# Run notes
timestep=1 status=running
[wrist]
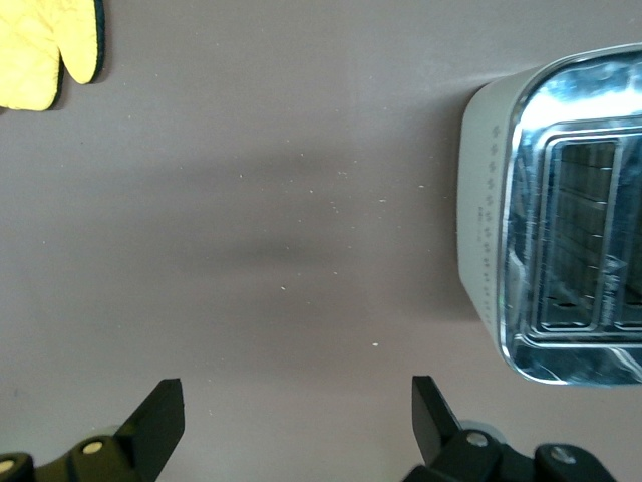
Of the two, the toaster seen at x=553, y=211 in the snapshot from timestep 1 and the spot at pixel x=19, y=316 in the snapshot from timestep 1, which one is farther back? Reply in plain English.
Between the toaster seen at x=553, y=211 in the snapshot from timestep 1 and the spot at pixel x=19, y=316 in the snapshot from timestep 1, the greater distance from the camera belongs to the spot at pixel x=19, y=316 in the snapshot from timestep 1.
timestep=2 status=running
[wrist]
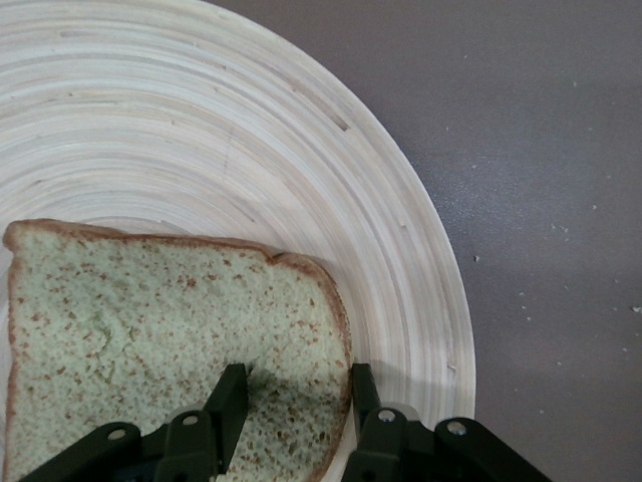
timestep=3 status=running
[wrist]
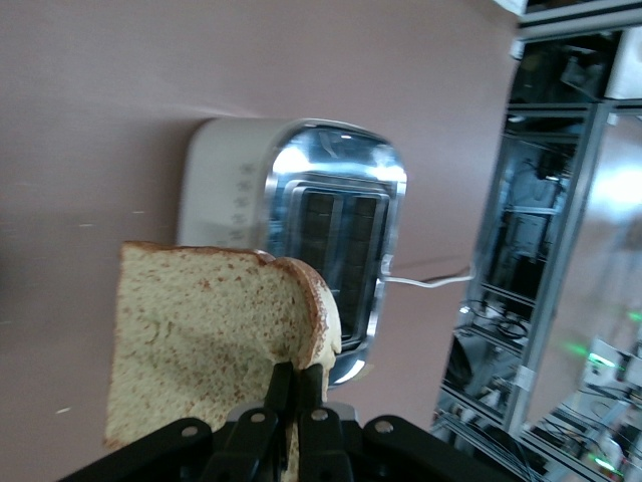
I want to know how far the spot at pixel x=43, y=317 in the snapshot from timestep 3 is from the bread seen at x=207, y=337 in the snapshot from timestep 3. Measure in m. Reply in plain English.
The spot at pixel x=43, y=317 in the snapshot from timestep 3 and the bread seen at x=207, y=337 in the snapshot from timestep 3 are 0.290 meters apart.
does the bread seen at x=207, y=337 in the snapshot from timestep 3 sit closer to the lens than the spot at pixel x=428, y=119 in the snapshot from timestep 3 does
yes
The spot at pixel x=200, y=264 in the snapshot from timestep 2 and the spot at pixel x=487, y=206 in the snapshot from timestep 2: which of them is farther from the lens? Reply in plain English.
Comparing how far the spot at pixel x=200, y=264 in the snapshot from timestep 2 and the spot at pixel x=487, y=206 in the snapshot from timestep 2 are from the camera, the farther is the spot at pixel x=487, y=206 in the snapshot from timestep 2.
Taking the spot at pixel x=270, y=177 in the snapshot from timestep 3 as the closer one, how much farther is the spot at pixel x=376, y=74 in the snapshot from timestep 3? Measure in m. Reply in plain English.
Depth-wise, the spot at pixel x=376, y=74 in the snapshot from timestep 3 exceeds the spot at pixel x=270, y=177 in the snapshot from timestep 3 by 0.265 meters.
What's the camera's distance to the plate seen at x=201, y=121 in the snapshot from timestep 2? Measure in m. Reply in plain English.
Relative to the camera, the plate seen at x=201, y=121 in the snapshot from timestep 2 sits at a depth of 0.155 meters.
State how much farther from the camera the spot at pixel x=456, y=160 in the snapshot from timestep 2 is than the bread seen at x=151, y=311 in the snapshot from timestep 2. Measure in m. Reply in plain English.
The offset in depth of the spot at pixel x=456, y=160 in the snapshot from timestep 2 relative to the bread seen at x=151, y=311 in the snapshot from timestep 2 is 0.029 meters.
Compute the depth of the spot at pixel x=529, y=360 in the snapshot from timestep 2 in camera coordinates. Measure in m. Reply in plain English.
Relative to the camera, the spot at pixel x=529, y=360 in the snapshot from timestep 2 sits at a depth of 0.188 meters.
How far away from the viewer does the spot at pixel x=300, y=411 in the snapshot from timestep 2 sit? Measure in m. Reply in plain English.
The spot at pixel x=300, y=411 in the snapshot from timestep 2 is at a depth of 0.158 meters.
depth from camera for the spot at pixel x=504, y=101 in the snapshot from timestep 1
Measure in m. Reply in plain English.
From where the picture was taken, the spot at pixel x=504, y=101 in the snapshot from timestep 1 is about 0.281 meters away.
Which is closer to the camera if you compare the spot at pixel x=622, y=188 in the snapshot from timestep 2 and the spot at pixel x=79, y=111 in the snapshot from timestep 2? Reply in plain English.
Of the spot at pixel x=622, y=188 in the snapshot from timestep 2 and the spot at pixel x=79, y=111 in the snapshot from timestep 2, the shallower in depth is the spot at pixel x=79, y=111 in the snapshot from timestep 2.
